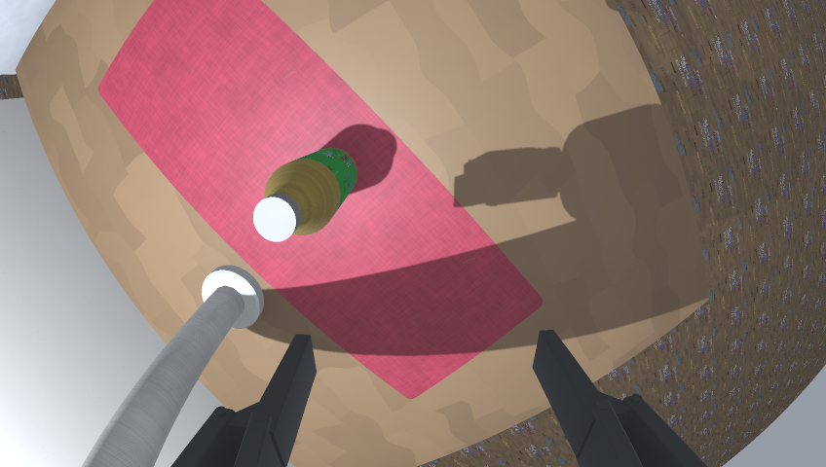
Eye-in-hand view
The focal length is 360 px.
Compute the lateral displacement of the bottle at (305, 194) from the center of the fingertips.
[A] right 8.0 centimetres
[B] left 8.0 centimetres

B

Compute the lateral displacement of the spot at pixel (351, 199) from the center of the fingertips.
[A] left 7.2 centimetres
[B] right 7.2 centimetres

A

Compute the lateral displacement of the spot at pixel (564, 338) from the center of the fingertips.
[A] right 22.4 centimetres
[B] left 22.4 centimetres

A

